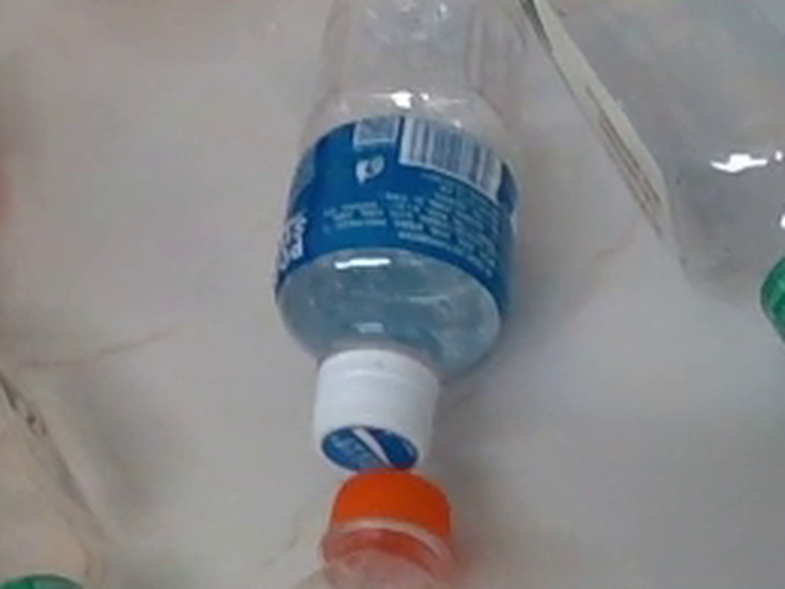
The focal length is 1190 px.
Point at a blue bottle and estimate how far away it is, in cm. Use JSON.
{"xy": [397, 237], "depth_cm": 29.8}
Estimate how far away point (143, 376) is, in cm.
40.2
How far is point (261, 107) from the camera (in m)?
0.46
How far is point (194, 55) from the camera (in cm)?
50.8
